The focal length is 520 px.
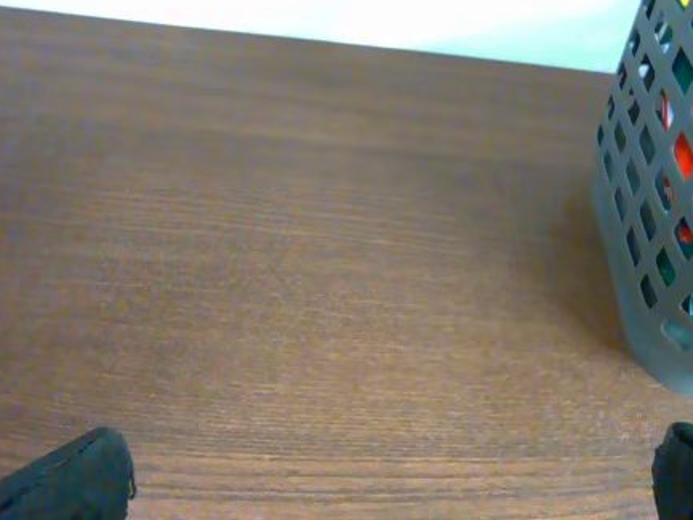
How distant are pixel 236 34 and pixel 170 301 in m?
0.30

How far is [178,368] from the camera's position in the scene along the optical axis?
0.29 meters

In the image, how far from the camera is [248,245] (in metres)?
0.35

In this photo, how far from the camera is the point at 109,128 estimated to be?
0.42 meters

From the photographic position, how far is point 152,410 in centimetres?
27.8

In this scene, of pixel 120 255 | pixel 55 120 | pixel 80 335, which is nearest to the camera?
pixel 80 335

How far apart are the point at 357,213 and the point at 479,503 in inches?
7.93

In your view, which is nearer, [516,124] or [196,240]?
[196,240]

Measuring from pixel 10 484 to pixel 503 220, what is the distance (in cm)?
33.4

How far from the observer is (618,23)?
459mm

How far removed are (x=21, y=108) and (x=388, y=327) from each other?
13.33 inches

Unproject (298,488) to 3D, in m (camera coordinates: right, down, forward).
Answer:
(-0.023, 0.111, 0.253)

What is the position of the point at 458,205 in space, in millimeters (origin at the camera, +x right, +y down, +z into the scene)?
(82, -39, 372)

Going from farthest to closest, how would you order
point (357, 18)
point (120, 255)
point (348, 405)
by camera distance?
point (357, 18), point (120, 255), point (348, 405)

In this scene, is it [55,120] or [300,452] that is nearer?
[300,452]

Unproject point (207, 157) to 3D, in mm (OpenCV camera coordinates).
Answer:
(-101, -75, 399)

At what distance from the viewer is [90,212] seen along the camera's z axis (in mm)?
364

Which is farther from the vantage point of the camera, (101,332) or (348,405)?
(101,332)

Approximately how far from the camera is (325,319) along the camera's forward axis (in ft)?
1.03

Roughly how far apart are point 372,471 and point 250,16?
0.42 meters

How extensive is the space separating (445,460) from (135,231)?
0.24m

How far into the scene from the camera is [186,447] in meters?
0.27

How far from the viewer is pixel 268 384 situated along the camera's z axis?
0.942 feet
